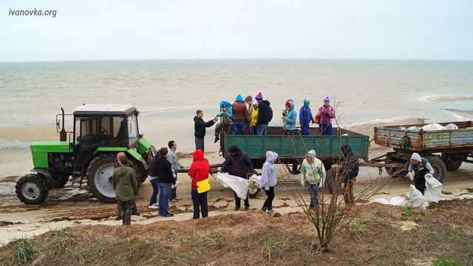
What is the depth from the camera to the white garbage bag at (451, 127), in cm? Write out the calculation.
Opposite edges: (443, 127), (458, 126)
Physical span across the line of sight: about 38.6 cm
Span in pixels = sqrt((458 - 443)^2 + (127 - 126)^2) = 15 px
Focal length: about 440 px
Distance from the camera = focal length * physical span / span in pixels = 440 * 38.6 / 15 = 1132.3 cm
